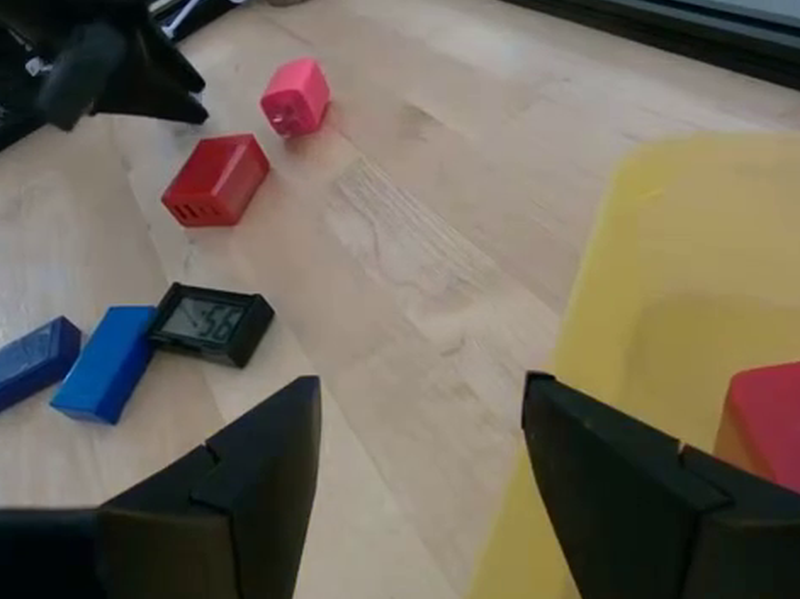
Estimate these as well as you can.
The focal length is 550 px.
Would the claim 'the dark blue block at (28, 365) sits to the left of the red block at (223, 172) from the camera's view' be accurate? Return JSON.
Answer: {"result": "yes"}
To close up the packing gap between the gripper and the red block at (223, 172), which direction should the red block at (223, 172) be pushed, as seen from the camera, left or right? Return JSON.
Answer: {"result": "right"}
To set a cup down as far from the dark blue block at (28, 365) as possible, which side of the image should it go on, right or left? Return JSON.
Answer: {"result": "right"}
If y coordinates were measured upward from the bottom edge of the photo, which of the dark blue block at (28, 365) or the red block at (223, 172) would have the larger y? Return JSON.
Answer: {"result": "the red block"}
